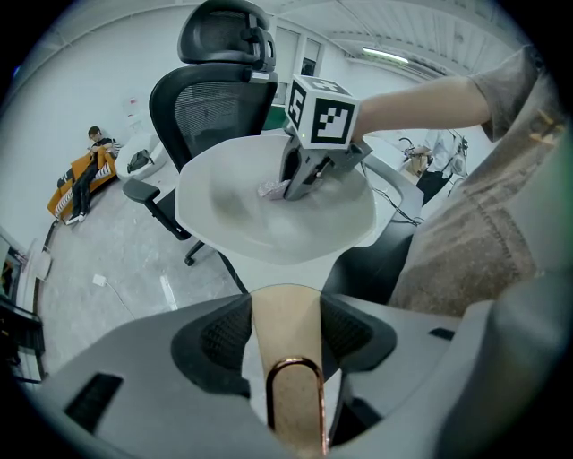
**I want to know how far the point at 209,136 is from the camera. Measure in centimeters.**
Around 29.4 centimeters.

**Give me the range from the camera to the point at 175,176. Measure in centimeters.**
Around 150.3 centimeters.

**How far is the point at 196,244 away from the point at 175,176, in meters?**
Around 1.339 meters.

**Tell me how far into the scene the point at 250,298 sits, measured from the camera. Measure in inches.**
Around 3.3 inches.

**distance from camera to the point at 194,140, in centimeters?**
Around 25.3 centimeters.

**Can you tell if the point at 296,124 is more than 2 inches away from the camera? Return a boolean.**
True

